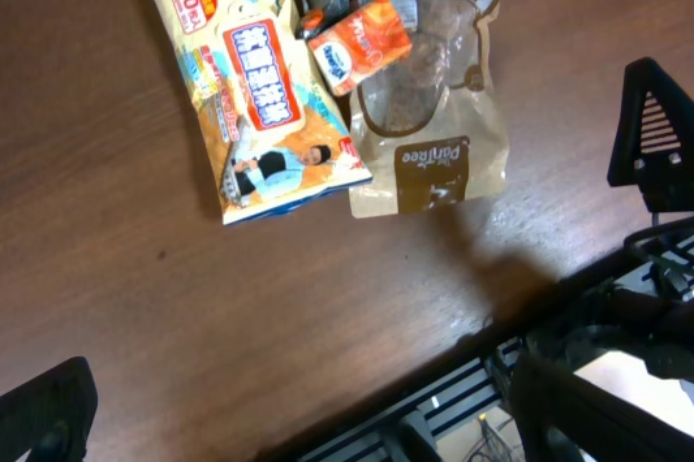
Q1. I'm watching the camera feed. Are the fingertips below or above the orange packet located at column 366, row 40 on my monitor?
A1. below

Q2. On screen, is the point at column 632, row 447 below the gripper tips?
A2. yes

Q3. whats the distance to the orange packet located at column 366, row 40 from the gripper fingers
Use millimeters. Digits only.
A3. 326

